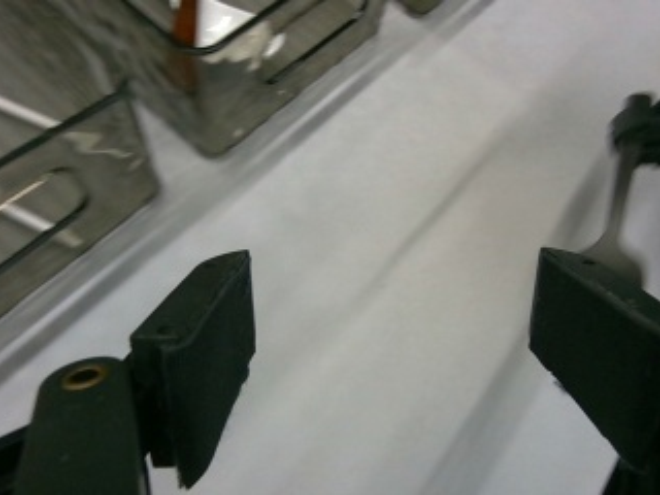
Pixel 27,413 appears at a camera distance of 18.5 centimeters.
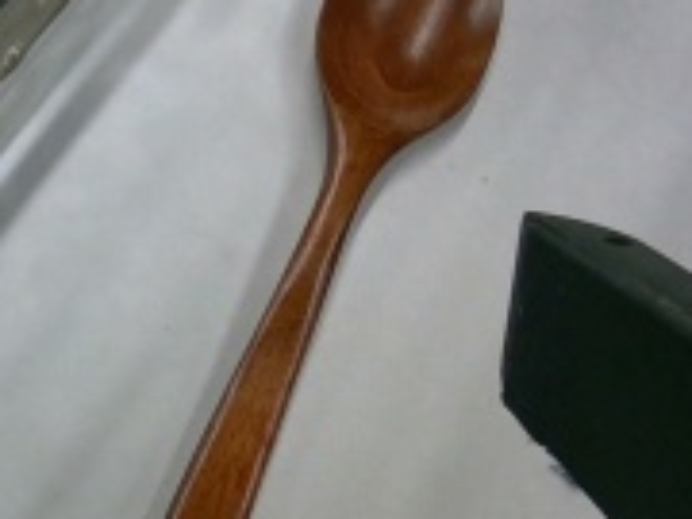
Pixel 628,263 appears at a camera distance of 9.4 centimeters.
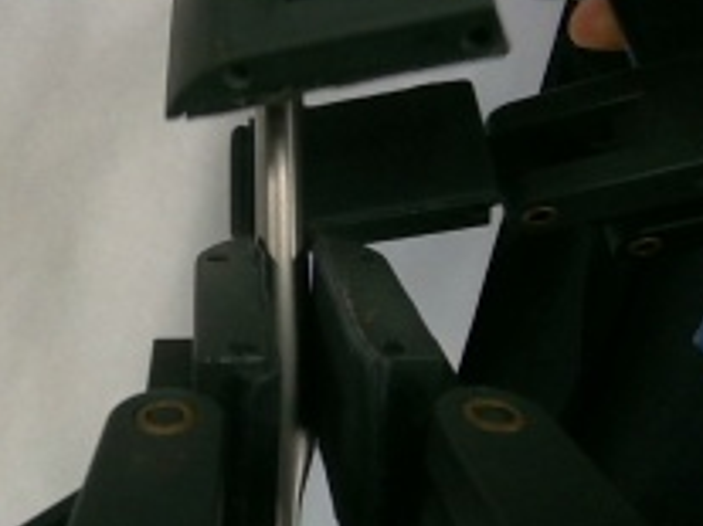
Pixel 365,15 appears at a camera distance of 7.1 centimeters.
